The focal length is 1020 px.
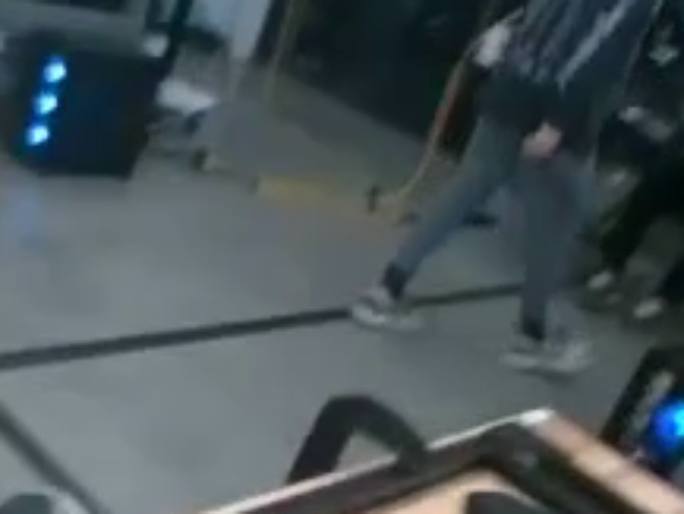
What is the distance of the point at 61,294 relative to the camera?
118.61 inches

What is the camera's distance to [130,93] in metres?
4.027

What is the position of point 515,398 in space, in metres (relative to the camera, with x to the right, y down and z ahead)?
(0.571, 0.486, 3.559)

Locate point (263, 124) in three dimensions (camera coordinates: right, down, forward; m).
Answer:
(-0.443, -0.705, 5.594)

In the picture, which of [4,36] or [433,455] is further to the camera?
[4,36]

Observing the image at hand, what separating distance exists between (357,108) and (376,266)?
1.525 metres

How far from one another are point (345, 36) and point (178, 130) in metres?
1.188

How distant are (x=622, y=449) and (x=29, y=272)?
177.4 centimetres

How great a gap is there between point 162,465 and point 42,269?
1023mm

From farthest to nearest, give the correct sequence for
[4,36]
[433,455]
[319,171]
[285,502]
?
[319,171]
[4,36]
[433,455]
[285,502]

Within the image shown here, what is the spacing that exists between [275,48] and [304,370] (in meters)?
2.937

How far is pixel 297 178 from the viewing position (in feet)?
16.376

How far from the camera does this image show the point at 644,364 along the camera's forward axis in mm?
2951

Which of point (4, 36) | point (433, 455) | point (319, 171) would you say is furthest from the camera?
point (319, 171)

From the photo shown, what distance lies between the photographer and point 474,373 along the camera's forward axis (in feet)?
11.927

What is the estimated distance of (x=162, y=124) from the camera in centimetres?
491.9

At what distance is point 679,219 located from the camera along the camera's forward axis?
177.61 inches

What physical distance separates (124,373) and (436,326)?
1.542 metres

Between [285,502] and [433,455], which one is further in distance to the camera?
[433,455]

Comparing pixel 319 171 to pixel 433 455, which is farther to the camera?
pixel 319 171

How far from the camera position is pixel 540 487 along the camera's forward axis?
0.870 m

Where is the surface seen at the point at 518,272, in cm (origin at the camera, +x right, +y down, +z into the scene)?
(80.2, 8.6, 499.4)

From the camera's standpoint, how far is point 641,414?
2.731 m
